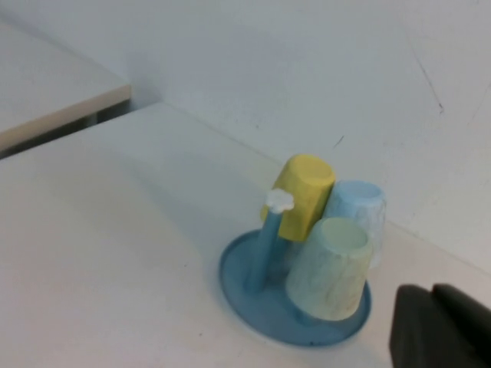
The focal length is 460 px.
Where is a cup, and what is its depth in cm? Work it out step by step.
Pixel: (326, 277)
Edges: (314, 317), (346, 219)
Size in the image = √((346 - 314)² + (317 - 219)²) = 103 px
True size ≈ 10.1 cm
Depth = focal length × true size / size in the image = 460 × 10.1 / 103 = 45.1 cm
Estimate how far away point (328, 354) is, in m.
0.484
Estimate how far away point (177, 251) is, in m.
0.563
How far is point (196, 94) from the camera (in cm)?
84.0
